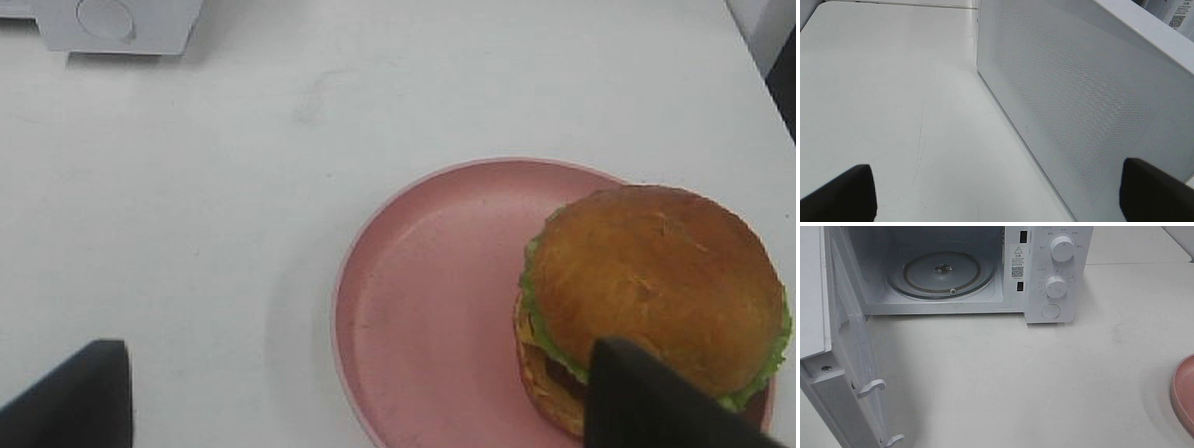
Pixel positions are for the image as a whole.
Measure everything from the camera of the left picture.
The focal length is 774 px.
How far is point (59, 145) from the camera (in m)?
0.483
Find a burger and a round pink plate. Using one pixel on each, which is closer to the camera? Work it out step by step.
Burger: at (657, 284), depth ≈ 28.7 cm
Round pink plate: at (421, 330), depth ≈ 38.7 cm
Compare the depths: 28.7 < 38.7
Answer: burger
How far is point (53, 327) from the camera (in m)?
0.398
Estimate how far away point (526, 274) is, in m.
0.330
